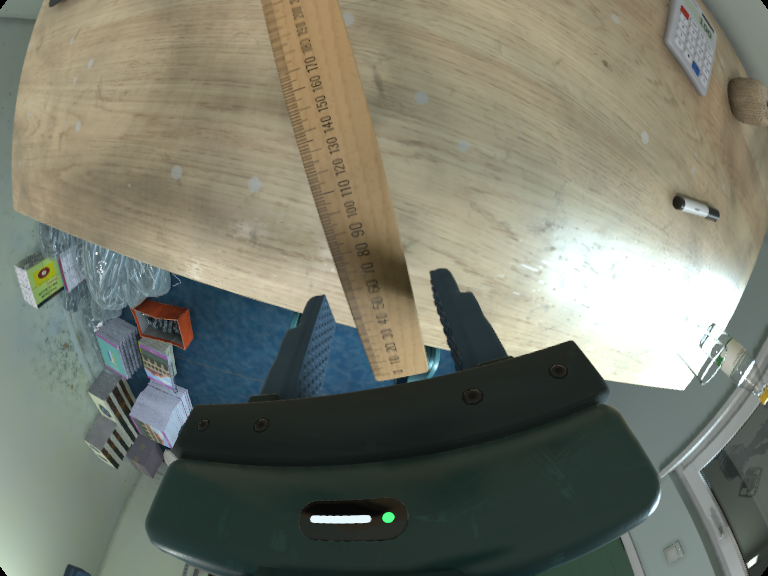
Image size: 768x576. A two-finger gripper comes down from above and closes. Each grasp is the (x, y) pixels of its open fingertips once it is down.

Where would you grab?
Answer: [[693, 221], [698, 194]]

